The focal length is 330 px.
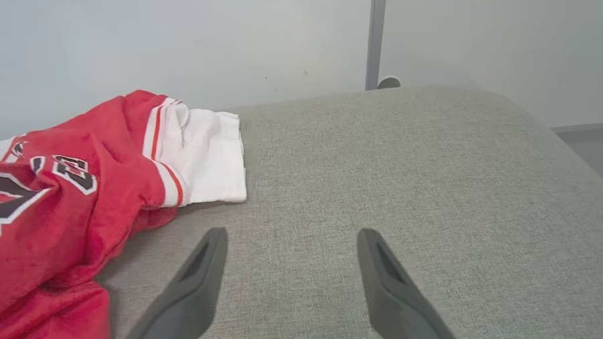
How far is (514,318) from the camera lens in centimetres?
17.8

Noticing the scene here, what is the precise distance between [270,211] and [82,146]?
138mm

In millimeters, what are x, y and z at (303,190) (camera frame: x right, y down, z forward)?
(2, 17, 258)

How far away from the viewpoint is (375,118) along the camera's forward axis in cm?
33.9

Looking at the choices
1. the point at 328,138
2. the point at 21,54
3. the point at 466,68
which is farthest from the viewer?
the point at 466,68

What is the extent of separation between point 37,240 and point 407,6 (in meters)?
0.57

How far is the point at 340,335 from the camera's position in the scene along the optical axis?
0.17 meters

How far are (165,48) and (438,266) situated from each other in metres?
0.48

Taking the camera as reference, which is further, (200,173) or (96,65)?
(96,65)

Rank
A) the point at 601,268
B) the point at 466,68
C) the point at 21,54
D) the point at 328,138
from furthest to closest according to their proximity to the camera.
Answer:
the point at 466,68 > the point at 21,54 > the point at 328,138 > the point at 601,268

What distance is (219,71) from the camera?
530mm

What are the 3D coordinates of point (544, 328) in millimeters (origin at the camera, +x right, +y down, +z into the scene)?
(133, 87, 172)

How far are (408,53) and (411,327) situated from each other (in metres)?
0.60

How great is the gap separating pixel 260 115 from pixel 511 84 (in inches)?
21.04

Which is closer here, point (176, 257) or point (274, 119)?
point (176, 257)

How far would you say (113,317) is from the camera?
0.595 feet

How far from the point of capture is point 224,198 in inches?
9.57

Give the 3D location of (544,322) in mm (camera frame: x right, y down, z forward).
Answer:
(134, 84, 175)

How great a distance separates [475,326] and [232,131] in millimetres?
232

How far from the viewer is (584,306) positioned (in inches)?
7.14

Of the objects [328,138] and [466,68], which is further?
[466,68]

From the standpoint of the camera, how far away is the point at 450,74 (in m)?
0.63

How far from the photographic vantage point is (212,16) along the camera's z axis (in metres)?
0.48
